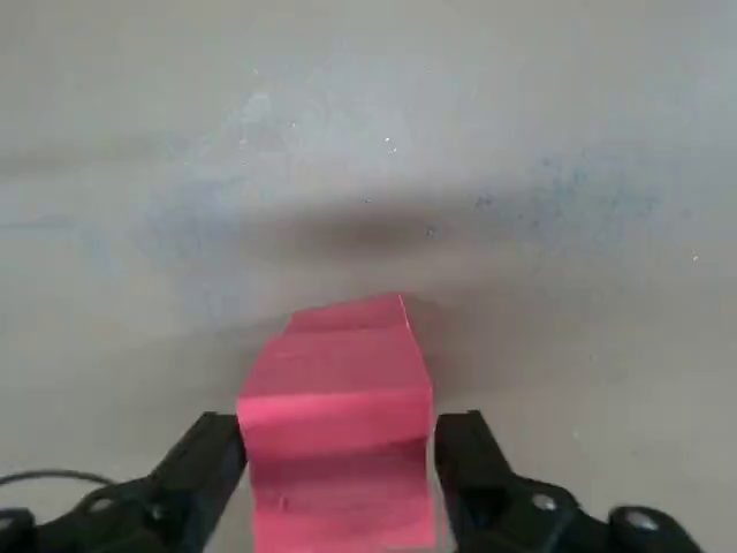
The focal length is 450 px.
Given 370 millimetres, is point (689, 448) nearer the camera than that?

yes

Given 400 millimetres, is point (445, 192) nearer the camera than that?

yes

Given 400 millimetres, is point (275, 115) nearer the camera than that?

yes

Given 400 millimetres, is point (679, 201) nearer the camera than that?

yes

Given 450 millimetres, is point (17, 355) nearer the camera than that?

yes

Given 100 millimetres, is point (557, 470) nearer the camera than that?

no

